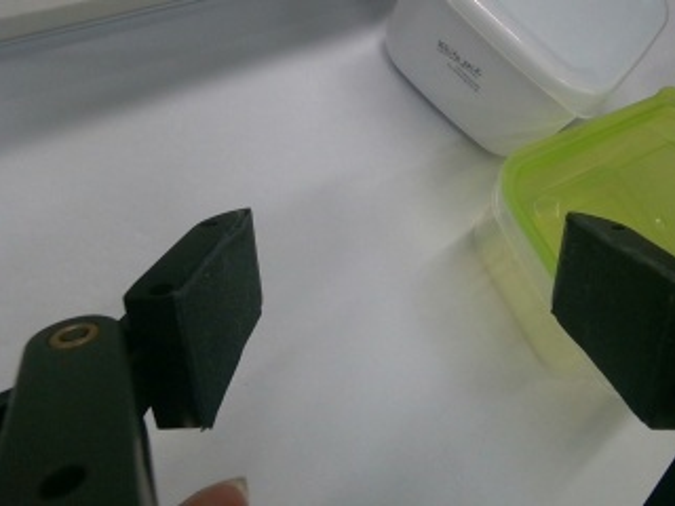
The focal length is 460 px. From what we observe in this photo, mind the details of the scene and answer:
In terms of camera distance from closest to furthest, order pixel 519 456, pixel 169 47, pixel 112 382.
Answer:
pixel 112 382 < pixel 519 456 < pixel 169 47

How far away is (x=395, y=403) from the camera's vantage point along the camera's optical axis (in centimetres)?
18.2

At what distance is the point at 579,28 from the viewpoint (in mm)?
197

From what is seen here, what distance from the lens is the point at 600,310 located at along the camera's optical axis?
0.089 meters

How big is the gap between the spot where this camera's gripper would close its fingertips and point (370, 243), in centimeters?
9.9

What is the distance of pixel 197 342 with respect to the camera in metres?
0.079

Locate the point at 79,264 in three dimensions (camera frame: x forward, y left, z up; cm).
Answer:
(17.4, 9.3, -0.4)

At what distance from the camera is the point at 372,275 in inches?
7.90

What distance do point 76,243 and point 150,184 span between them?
0.035 meters

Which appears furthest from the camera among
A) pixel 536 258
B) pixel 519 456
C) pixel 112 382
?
pixel 519 456

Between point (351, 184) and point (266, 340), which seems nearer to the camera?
point (266, 340)

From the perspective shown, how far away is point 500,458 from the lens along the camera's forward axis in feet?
0.603

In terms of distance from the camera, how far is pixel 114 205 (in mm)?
185

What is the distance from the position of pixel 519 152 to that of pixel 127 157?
0.524 feet

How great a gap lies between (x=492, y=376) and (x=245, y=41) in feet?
0.652

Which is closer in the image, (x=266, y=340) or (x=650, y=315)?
(x=650, y=315)

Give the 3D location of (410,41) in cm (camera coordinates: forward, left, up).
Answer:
(22.5, -3.6, 10.5)

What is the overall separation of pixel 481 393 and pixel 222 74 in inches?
7.36

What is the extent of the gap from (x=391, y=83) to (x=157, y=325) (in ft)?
0.682

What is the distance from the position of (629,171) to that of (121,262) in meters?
0.219

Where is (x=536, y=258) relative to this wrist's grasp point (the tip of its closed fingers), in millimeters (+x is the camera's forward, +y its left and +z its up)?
(58, -60, -7)

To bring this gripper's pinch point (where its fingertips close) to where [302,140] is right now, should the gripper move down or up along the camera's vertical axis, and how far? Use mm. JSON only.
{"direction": "up", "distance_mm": 49}

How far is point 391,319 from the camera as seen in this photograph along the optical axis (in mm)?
195

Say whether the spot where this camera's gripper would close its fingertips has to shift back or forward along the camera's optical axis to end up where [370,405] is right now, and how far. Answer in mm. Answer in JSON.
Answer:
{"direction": "forward", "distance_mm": 73}

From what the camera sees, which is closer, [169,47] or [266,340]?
[266,340]

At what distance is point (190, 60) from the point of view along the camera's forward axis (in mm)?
218

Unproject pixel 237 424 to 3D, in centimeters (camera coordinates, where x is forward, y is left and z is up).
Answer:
(16.6, 3.5, -6.1)
